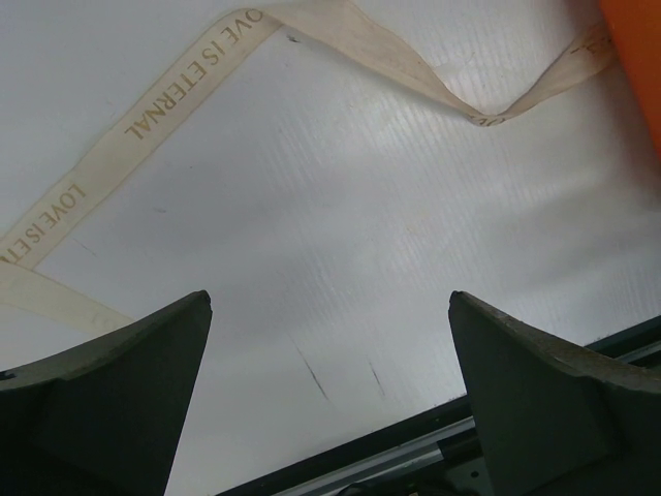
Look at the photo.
Seen from the camera, the cream ribbon at column 336, row 23 lies at a depth of 22.7 cm.
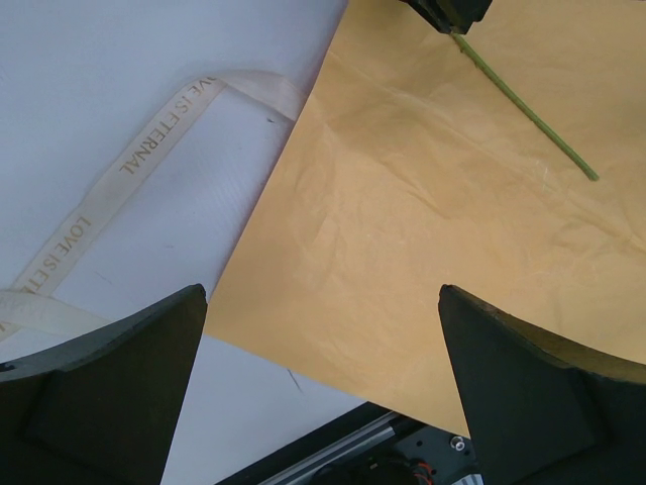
Seen from the camera, the cream ribbon at column 27, row 305 lies at a depth of 30.0 cm.
